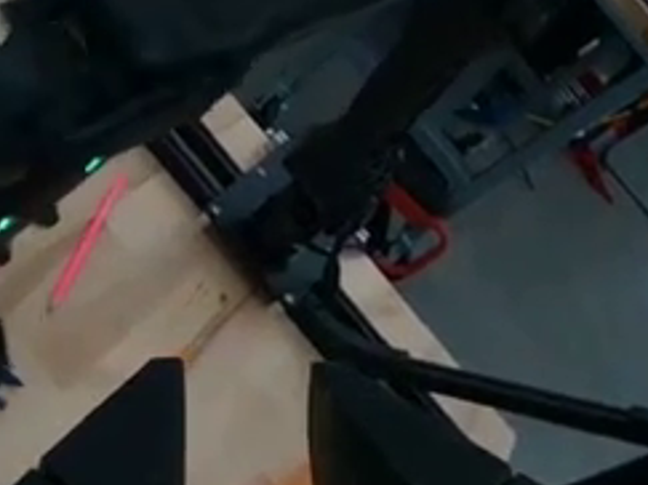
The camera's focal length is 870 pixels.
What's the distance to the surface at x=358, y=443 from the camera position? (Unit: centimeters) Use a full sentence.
Looking through the camera, the surface at x=358, y=443 is about 8.6 cm away.
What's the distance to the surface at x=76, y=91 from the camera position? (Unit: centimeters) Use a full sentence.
Looking through the camera, the surface at x=76, y=91 is about 36.8 cm away.
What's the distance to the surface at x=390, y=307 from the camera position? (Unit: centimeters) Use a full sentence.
Looking through the camera, the surface at x=390, y=307 is about 97.2 cm away.
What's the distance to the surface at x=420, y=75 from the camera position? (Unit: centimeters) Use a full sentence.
Looking through the camera, the surface at x=420, y=75 is about 62.1 cm away.
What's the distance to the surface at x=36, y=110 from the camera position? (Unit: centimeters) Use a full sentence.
Looking through the camera, the surface at x=36, y=110 is about 35.1 cm away.
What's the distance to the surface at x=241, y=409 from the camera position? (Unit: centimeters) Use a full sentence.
Looking through the camera, the surface at x=241, y=409 is about 72.4 cm away.
